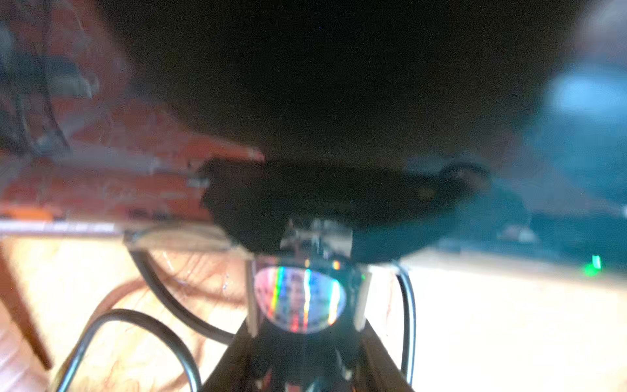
depth of the spot at pixel (x=555, y=293)
Report lengths in cm. Digits only. -> 9.5
Please determine whether the spot at pixel (x=131, y=276) is closer to the camera than the spot at pixel (x=350, y=329). Return a boolean. -> False
the depth at the spot at pixel (x=271, y=344), in cm? Digits only. -> 5.6
Tell me the distance from the viewpoint to the spot at pixel (x=437, y=362). Report lengths in cm. Digits only. -> 10.6
The spot at pixel (x=350, y=329) from the spot at pixel (x=437, y=362), distance, in cm? Digits only. -> 8.3
